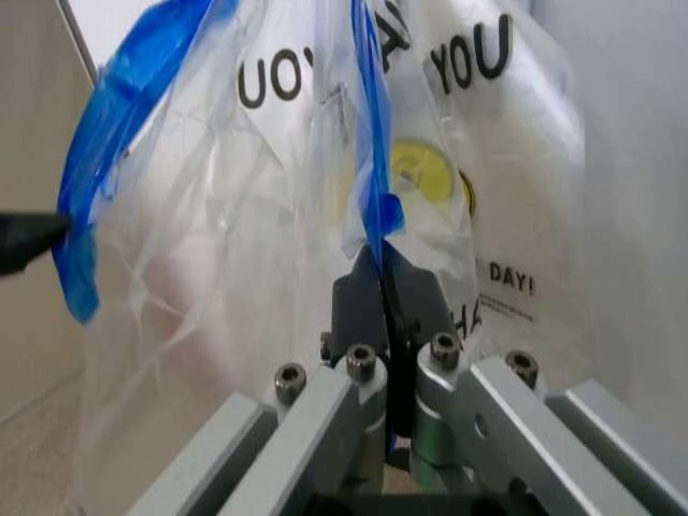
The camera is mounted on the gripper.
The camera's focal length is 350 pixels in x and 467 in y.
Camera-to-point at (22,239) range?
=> The depth is 19.2 cm.
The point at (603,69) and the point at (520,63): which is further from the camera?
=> The point at (603,69), I'd say.
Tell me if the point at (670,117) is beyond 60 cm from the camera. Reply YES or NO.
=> NO
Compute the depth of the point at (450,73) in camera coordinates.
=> It's roughly 28.6 cm from the lens.
